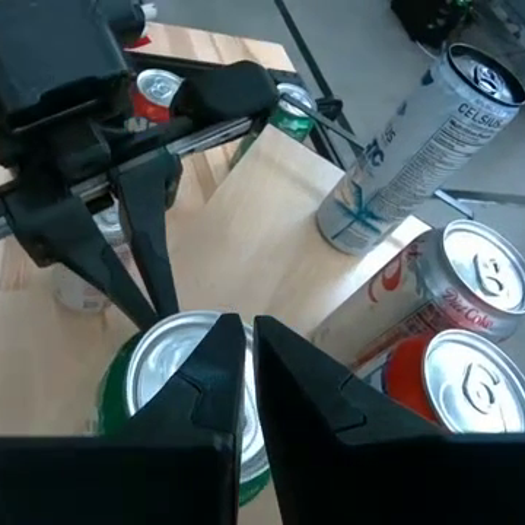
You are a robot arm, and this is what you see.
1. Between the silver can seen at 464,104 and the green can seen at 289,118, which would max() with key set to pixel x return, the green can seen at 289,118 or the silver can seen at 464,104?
The silver can.
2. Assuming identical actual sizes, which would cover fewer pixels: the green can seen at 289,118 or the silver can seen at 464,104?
The green can.
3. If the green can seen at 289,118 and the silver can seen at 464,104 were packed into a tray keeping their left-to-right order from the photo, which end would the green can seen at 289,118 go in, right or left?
Left.
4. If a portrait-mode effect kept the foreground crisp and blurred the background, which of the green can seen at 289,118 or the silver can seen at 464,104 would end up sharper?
The silver can.
